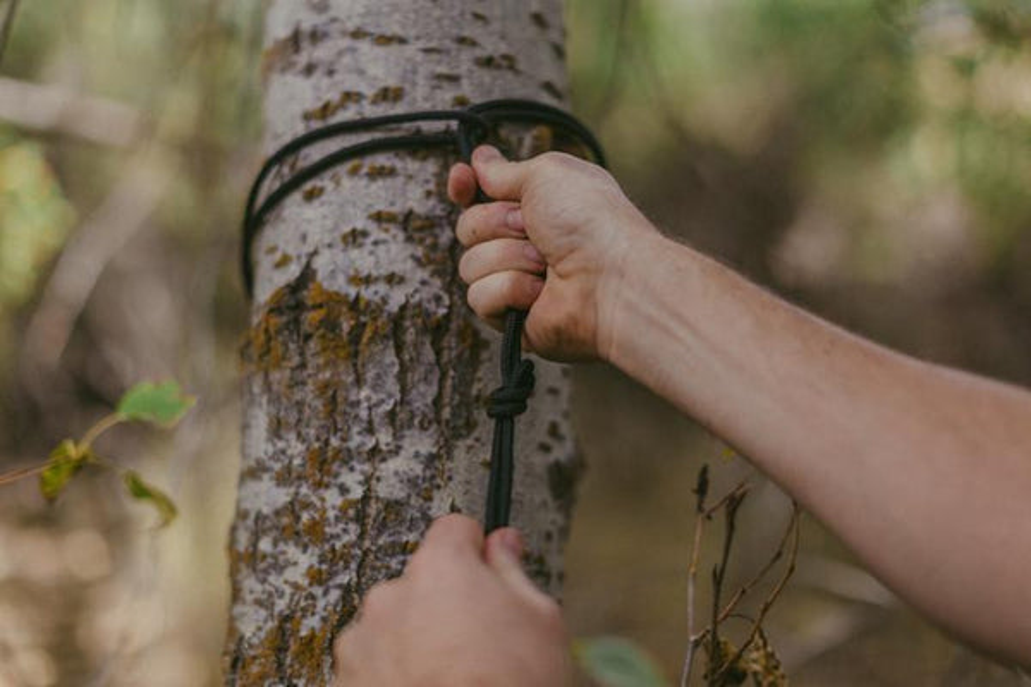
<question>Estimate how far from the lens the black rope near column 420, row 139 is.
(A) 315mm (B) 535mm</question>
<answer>B</answer>
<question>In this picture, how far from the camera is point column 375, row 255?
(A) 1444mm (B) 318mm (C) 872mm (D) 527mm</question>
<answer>D</answer>
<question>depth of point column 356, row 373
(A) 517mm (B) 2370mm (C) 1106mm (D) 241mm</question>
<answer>A</answer>
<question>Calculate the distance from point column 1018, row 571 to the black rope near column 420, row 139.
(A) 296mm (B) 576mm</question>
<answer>A</answer>
